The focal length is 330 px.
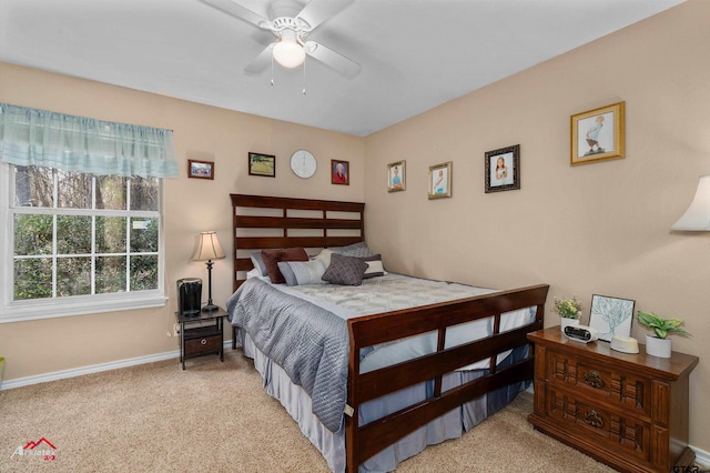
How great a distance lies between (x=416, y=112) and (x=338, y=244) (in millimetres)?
1837

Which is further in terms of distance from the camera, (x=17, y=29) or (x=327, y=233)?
(x=327, y=233)

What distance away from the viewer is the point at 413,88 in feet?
9.89

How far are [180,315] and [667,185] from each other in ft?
12.6

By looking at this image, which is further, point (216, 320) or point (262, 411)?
point (216, 320)

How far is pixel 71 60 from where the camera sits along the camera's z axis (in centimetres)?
255

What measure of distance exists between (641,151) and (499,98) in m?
1.18

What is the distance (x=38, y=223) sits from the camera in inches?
110

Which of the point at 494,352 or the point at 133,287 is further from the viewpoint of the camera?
the point at 133,287

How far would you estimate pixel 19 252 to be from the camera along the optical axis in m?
2.72

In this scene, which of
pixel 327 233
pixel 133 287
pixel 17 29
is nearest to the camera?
pixel 17 29

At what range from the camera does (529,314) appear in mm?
2490

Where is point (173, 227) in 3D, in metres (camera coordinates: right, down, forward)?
(-1.82, -0.09, 3.29)

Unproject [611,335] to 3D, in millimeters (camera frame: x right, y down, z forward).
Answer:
(1612, 623, 2051)

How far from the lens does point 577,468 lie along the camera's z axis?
1.78 m

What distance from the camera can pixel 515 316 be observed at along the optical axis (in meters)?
2.38

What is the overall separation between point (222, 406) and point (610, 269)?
2877mm

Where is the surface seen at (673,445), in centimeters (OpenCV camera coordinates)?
(165, 108, 169)

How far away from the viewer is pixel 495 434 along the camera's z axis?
81.4 inches

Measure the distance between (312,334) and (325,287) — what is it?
1.07 metres

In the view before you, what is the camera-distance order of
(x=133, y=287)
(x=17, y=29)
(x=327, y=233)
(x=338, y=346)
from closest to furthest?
(x=338, y=346), (x=17, y=29), (x=133, y=287), (x=327, y=233)

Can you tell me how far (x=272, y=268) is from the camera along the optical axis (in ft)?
10.4

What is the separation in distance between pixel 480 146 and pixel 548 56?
824mm
